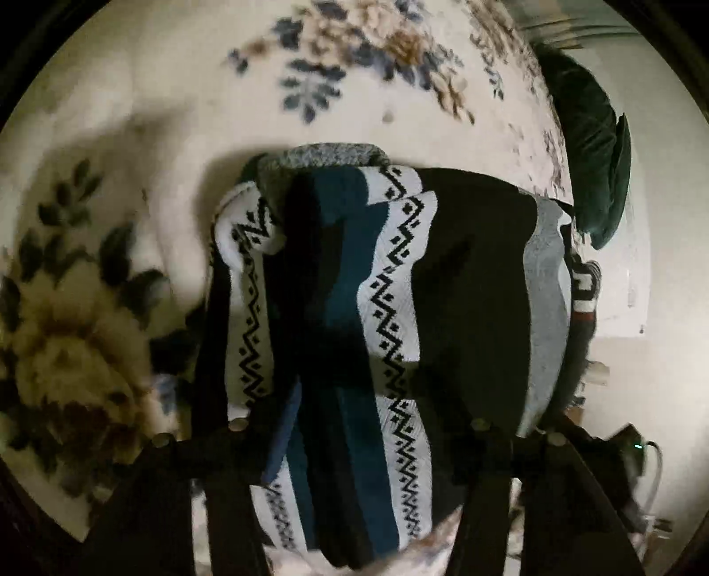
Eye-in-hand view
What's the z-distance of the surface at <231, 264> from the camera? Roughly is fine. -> 10 centimeters
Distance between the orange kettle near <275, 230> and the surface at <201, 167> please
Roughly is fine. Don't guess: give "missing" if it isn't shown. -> missing
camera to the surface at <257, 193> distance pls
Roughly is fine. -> 9 centimeters
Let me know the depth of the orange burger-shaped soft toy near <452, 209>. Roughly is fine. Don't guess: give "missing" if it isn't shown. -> missing
